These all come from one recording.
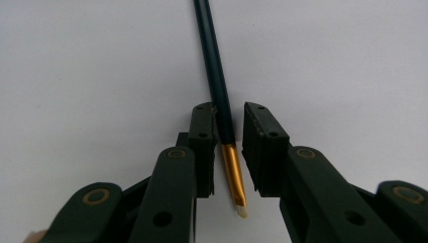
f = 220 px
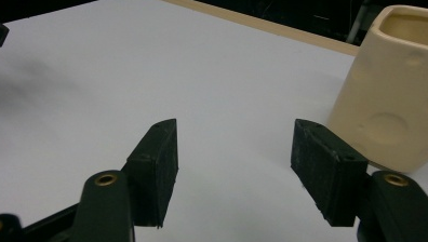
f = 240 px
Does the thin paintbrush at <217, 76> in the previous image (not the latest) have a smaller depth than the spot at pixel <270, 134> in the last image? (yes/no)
yes

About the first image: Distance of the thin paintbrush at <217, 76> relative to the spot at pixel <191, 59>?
about 0.6 inches

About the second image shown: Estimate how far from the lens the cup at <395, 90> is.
about 6.3 inches

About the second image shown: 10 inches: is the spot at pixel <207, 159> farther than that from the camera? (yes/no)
no

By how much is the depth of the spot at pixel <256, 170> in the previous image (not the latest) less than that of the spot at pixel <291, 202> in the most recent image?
4.2 inches

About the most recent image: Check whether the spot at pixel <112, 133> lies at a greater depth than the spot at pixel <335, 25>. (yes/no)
no

